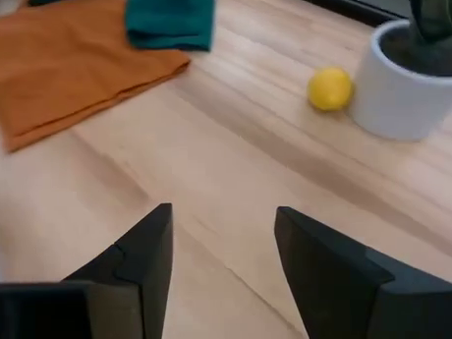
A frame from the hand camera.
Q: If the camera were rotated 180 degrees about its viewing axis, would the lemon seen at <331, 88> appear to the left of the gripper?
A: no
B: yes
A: B
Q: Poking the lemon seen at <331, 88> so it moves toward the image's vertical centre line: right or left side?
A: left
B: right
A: B
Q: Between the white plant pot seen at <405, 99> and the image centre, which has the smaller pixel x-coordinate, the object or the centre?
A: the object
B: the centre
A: B
